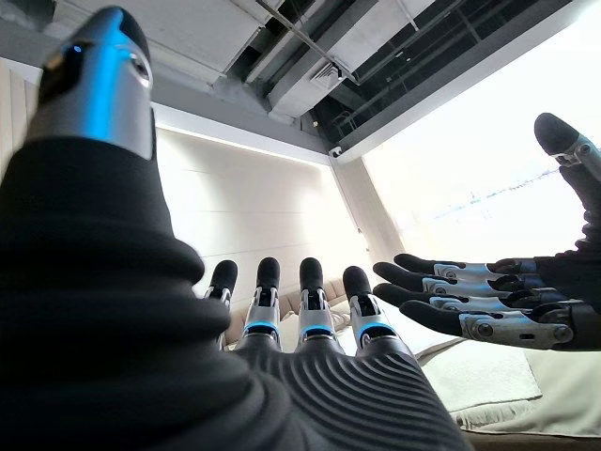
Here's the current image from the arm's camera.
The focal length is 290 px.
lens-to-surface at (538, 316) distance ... 15 centimetres
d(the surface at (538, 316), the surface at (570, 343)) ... 2 centimetres
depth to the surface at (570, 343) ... 13 centimetres
